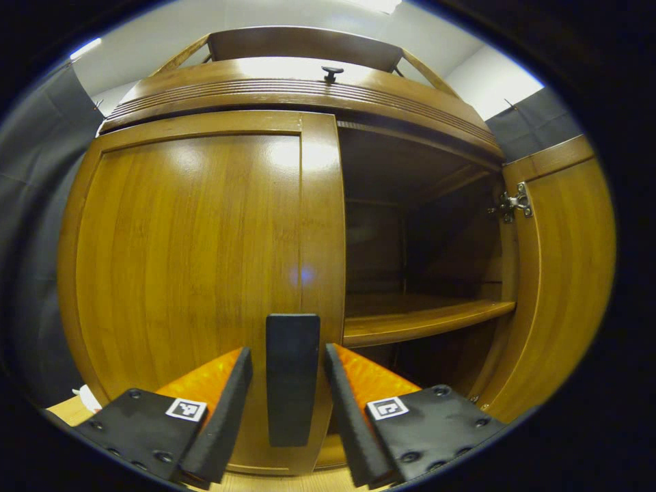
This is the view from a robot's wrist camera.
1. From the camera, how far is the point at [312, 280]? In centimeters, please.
The depth is 16.0 centimeters.
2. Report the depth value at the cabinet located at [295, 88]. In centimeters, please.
About 17.5 centimeters.
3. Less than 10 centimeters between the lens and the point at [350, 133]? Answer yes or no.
No.
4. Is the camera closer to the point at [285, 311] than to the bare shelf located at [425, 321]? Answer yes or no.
Yes.
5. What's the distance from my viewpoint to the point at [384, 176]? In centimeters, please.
I'd say 35.1 centimeters.
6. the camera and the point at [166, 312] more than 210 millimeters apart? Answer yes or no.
No.
